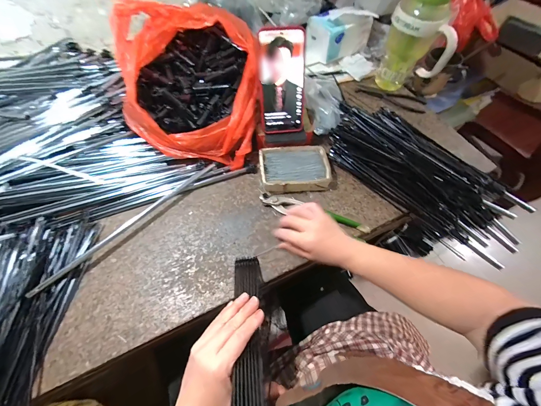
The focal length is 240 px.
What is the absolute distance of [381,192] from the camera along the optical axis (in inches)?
18.29

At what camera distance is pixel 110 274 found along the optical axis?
0.379 meters

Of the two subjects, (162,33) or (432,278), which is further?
(162,33)

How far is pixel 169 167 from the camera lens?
47.1 centimetres

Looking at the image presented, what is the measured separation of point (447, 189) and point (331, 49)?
434 millimetres

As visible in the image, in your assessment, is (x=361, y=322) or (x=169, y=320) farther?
(x=361, y=322)

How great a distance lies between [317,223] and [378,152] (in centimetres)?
21.9

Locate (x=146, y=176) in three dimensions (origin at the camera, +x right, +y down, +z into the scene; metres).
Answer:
(-0.243, -0.051, 0.464)

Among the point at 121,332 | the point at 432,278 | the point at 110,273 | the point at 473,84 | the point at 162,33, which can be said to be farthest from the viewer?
the point at 473,84

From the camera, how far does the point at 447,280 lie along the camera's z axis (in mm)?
302

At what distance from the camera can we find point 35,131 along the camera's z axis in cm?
42.6

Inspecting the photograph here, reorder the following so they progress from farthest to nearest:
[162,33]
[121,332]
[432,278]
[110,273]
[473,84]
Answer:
[473,84], [162,33], [110,273], [121,332], [432,278]

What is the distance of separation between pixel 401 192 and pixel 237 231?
12.40 inches

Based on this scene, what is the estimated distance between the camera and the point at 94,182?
42.3 centimetres

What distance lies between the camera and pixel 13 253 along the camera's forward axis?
364mm

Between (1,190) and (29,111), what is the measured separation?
151 mm

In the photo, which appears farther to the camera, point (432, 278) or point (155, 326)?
point (155, 326)

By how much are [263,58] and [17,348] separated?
1.796 ft

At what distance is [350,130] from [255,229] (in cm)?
27.9

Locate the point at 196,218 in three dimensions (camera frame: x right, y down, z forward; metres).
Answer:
(-0.134, 0.028, 0.433)

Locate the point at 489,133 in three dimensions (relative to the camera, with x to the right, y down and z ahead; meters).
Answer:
(1.041, -0.329, 1.129)

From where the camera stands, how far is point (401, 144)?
0.445 meters

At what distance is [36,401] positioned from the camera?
297 mm
